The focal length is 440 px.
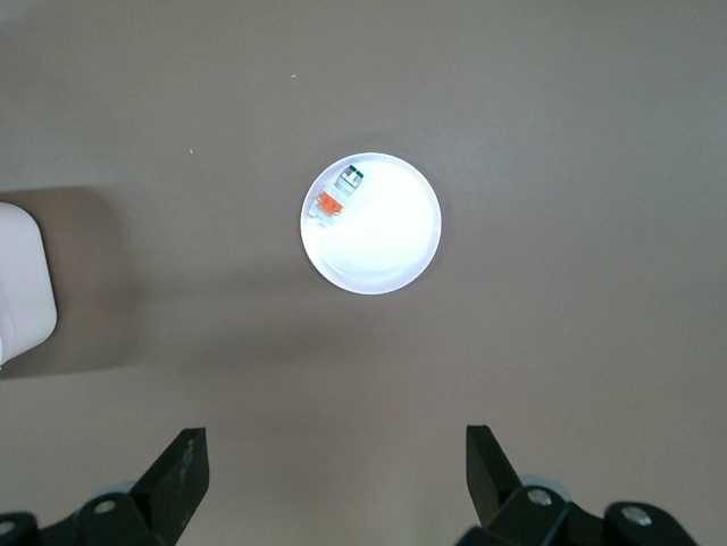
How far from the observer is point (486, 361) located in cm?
62.0

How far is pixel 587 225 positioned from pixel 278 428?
0.517 metres

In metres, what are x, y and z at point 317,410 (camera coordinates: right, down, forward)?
(-0.070, 0.194, 0.630)

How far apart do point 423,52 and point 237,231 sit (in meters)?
0.336

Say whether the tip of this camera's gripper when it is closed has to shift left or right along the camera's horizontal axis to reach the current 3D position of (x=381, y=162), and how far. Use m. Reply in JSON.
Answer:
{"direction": "right", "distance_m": 0.030}

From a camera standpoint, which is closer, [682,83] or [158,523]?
[158,523]

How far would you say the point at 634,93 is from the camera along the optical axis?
0.568 meters

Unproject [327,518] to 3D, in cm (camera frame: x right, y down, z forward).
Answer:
(-5.8, 36.4, 65.5)

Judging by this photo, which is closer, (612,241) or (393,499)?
(612,241)

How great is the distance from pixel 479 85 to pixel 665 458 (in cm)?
59.7

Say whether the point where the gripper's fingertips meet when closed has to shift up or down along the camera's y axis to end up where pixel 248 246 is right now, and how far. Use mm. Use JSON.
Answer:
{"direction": "up", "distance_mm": 99}

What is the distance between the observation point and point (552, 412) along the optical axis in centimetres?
63.0

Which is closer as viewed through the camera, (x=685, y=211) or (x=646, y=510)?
(x=646, y=510)

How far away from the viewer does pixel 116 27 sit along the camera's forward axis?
558mm

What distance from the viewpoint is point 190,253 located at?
0.599m

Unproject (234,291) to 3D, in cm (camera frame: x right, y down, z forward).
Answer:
(-18.2, 2.3, 60.6)

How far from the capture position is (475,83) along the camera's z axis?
22.33 inches

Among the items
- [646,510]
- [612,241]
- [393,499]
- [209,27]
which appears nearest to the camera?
[646,510]

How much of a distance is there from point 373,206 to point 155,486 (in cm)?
50.0

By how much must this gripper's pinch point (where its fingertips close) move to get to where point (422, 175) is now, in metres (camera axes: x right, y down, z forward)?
(0.085, -0.191, 0.420)

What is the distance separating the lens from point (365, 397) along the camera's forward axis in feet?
2.059

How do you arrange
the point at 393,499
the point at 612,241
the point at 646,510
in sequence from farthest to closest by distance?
1. the point at 393,499
2. the point at 612,241
3. the point at 646,510

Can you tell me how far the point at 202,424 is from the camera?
2.079 ft

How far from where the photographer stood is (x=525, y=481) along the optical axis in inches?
25.41

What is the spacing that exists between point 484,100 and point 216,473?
645 mm

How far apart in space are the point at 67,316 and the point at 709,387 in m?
0.917

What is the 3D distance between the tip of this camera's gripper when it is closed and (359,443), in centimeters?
50.8
